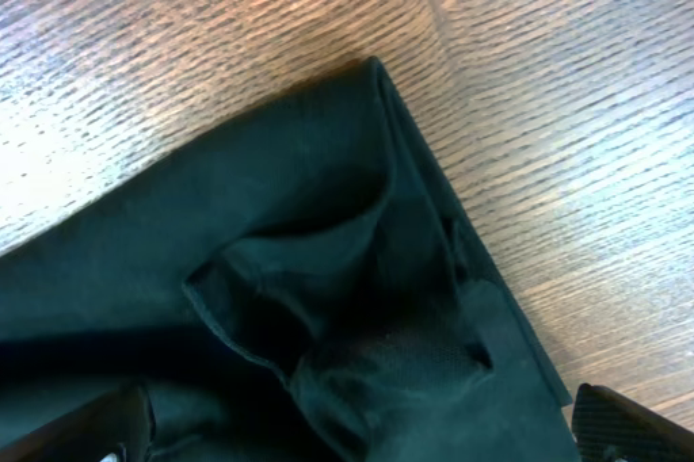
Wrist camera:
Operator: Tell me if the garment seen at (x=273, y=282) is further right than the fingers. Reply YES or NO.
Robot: NO.
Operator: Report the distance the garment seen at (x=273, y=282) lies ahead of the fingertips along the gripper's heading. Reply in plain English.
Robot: The axial distance from the jaws to the garment seen at (x=273, y=282) is 48 mm.
